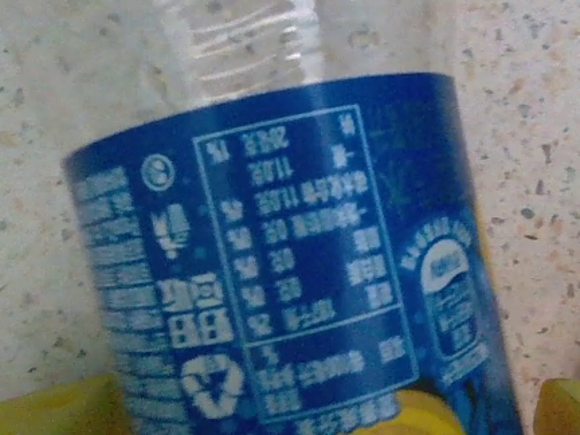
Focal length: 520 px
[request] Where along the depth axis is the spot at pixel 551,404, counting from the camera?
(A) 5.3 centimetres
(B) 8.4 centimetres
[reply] (B) 8.4 centimetres
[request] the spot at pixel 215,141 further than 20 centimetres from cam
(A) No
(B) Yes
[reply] (A) No
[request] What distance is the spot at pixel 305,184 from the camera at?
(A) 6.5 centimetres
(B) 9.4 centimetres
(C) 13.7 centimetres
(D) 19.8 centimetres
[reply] (A) 6.5 centimetres
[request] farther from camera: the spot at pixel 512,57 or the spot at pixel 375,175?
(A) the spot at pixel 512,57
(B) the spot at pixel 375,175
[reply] (A) the spot at pixel 512,57
